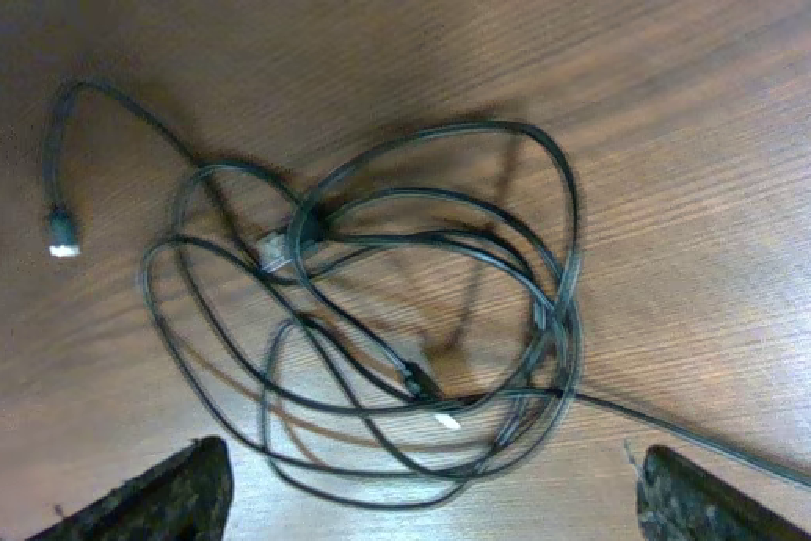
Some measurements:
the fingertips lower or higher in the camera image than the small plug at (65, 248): lower
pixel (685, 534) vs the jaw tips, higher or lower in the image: lower
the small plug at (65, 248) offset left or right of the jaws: left: 187 millimeters
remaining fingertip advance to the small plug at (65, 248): 162 millimeters
